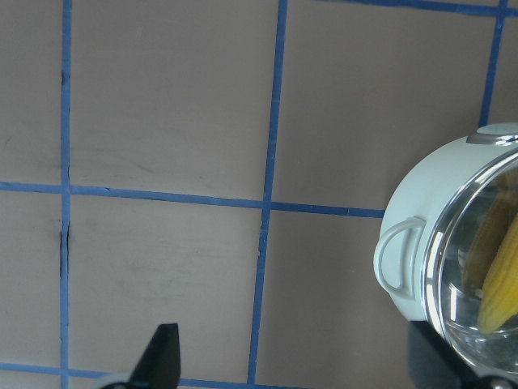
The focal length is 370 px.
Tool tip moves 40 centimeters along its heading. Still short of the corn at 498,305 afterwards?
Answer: No
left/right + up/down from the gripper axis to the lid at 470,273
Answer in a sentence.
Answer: It's 21.7 centimeters right and 5.4 centimeters down in the gripper's frame.
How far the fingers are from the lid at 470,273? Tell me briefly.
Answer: I'd put it at 33.2 centimeters.
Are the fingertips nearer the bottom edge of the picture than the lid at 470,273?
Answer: Yes.
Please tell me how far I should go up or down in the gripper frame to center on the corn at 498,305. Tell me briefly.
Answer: The gripper should go 7.8 centimeters down.
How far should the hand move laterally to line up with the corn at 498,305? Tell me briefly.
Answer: My estimate is 23.0 centimeters right.
